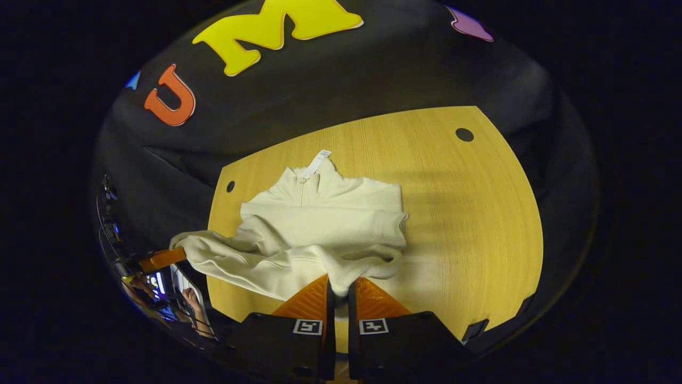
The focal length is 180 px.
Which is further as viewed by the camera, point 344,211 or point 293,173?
point 293,173

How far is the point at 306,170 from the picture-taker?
0.48m

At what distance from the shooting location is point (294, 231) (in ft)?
1.35

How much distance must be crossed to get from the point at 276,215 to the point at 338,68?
0.47 meters

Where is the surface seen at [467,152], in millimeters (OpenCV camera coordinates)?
(334, -133, 354)

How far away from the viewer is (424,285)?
0.27m

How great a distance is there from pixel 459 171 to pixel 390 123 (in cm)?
26.5

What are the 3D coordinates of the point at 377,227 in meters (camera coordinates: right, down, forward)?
(0.074, 0.074, 0.348)

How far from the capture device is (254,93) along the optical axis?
0.35 m

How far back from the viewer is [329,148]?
50.7cm

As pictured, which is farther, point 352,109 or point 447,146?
point 352,109

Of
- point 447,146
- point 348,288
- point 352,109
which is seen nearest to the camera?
point 348,288

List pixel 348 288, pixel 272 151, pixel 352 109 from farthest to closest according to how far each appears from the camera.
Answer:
pixel 272 151 → pixel 352 109 → pixel 348 288

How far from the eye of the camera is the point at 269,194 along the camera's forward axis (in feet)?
1.61

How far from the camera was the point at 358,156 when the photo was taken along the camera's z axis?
45.7cm

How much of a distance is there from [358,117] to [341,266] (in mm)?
516

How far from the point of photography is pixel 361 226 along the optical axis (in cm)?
36.1

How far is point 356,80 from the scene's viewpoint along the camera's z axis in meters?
0.35

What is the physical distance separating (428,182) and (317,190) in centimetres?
27.6

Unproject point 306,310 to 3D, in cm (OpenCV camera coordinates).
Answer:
(-2.3, 8.1, 8.3)

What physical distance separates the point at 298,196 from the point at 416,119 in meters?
0.44

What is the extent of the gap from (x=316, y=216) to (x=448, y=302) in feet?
1.25
